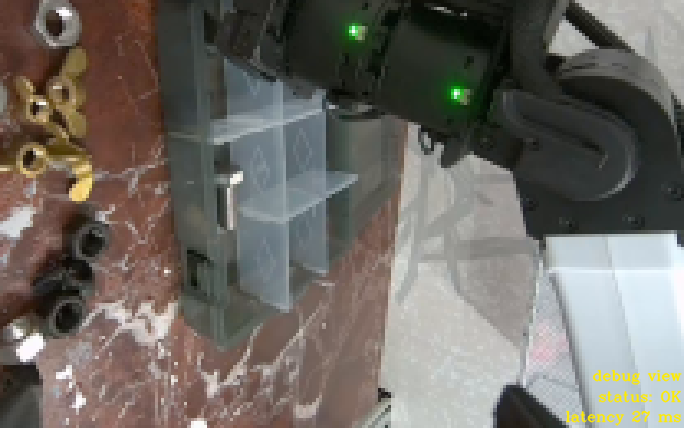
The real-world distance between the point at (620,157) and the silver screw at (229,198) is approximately 0.241 meters.
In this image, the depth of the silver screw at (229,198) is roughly 0.336 meters.
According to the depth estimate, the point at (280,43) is 0.241 meters from the camera.
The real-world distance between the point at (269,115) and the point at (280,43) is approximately 0.096 meters.
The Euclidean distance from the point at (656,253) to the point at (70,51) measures 0.299 meters.
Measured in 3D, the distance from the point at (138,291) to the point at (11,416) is 0.248 meters.
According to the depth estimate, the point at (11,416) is 0.079 meters from the camera.
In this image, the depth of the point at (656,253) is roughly 0.218 meters.
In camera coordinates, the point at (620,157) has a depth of 0.192 meters.
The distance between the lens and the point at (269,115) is 0.333 meters.
